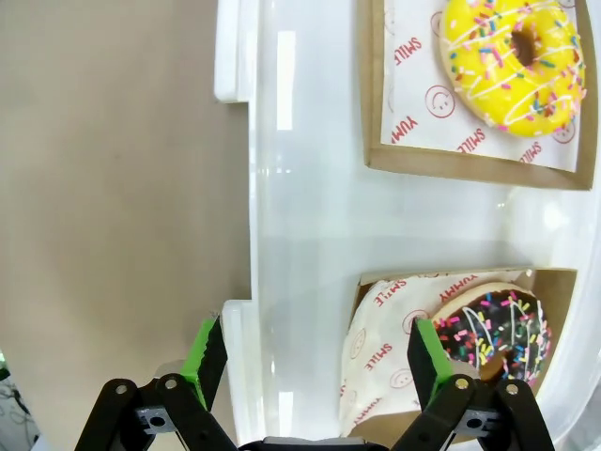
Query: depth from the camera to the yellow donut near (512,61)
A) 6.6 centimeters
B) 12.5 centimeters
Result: B)
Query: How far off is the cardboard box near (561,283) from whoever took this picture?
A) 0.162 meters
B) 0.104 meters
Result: A)
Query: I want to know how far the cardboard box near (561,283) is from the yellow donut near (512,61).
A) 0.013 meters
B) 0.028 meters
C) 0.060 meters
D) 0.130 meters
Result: D)
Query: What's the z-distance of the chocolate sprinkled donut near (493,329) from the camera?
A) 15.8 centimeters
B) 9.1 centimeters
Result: A)
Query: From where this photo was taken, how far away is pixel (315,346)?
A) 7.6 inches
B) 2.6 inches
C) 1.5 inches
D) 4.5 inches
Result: A)
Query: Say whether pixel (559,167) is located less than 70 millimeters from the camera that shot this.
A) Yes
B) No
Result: B)
